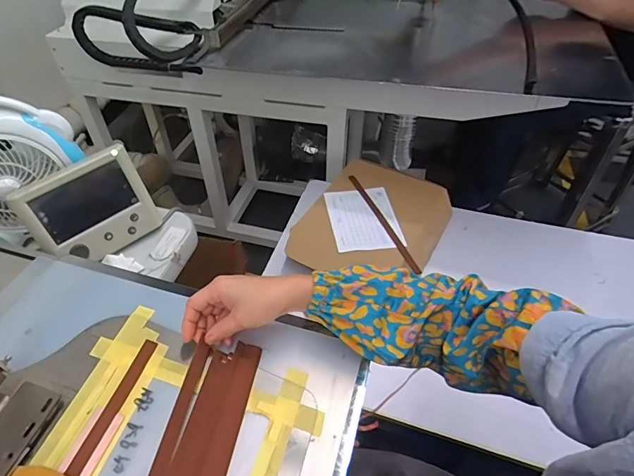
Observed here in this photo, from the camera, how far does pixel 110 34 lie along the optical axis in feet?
3.696

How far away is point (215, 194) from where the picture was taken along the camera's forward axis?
1517 millimetres

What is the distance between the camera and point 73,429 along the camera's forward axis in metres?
0.394

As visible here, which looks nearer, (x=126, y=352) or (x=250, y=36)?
(x=126, y=352)

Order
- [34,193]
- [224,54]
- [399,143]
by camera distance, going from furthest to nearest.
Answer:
[399,143] > [224,54] > [34,193]

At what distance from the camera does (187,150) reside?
1.920m

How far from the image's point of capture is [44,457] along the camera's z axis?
14.70 inches

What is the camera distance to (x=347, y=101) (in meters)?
1.065

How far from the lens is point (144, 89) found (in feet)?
4.083

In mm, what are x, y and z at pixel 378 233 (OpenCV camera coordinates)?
(138, -11, 961)

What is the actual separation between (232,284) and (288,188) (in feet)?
4.686

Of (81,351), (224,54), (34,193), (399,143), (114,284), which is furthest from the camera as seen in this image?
(399,143)

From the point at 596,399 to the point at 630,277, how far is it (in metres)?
0.852

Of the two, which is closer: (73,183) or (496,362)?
(496,362)

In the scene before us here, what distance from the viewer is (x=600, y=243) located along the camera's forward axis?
1043mm

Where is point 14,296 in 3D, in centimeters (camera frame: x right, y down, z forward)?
(-41.5, 7.9, 51.8)

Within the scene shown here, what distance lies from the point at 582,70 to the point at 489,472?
3.134ft

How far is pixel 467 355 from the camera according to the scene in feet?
1.387

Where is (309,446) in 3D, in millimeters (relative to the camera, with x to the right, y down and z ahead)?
(-8, 203, 397)

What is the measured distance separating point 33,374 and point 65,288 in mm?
125

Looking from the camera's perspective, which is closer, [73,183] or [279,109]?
[73,183]

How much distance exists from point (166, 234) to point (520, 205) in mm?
1650

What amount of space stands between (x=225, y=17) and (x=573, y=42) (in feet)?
3.147
